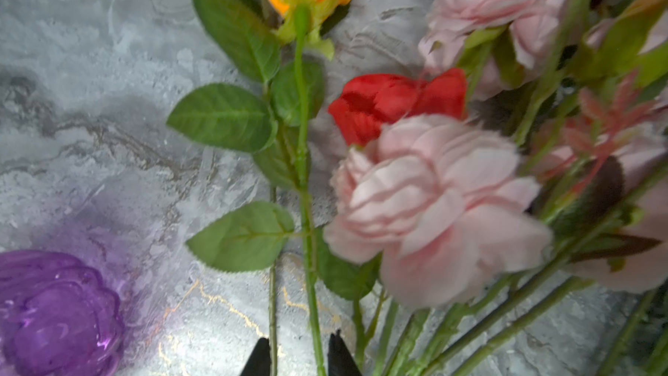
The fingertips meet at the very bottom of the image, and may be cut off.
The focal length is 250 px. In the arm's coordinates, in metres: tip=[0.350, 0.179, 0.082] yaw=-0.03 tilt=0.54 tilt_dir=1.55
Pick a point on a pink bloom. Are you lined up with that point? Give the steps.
Pink bloom: at (434, 199)
Spot straight below the gripper: (303, 301)
Gap right in the picture ~ 0.045 m
Gap up in the picture ~ 0.053 m
Picture right, in the arm's axes = (cos(yaw), sin(yaw)) = (cos(-0.03), sin(-0.03)) = (1.000, -0.030)
Picture up, in the arm's axes = (-sin(yaw), cos(yaw)) = (0.030, 1.000)
Move = gap right * picture right + gap up * picture up = 0.045 * (1.000, -0.030) + 0.053 * (0.030, 1.000) = (0.047, 0.052) m
Goal = tip + move = (0.350, 0.179) + (0.047, 0.052) = (0.397, 0.231) m
Distance to move = sqrt(0.047**2 + 0.052**2) = 0.070 m
Lined up (within 0.02 m)? 0.070 >= 0.02, so no
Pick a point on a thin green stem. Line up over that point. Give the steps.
Thin green stem: at (377, 369)
Spot straight below the gripper: (303, 301)
Gap right in the picture ~ 0.050 m
Gap up in the picture ~ -0.042 m
Picture right, in the arm's axes = (cos(yaw), sin(yaw)) = (cos(-0.03), sin(-0.03)) = (1.000, -0.030)
Picture up, in the arm's axes = (-sin(yaw), cos(yaw)) = (0.030, 1.000)
Move = gap right * picture right + gap up * picture up = 0.050 * (1.000, -0.030) + (-0.042) * (0.030, 1.000) = (0.049, -0.044) m
Goal = tip + move = (0.350, 0.179) + (0.049, -0.044) = (0.399, 0.135) m
Distance to move = sqrt(0.049**2 + (-0.044)**2) = 0.066 m
Lined up before moving (within 0.02 m)? 0.066 >= 0.02, so no
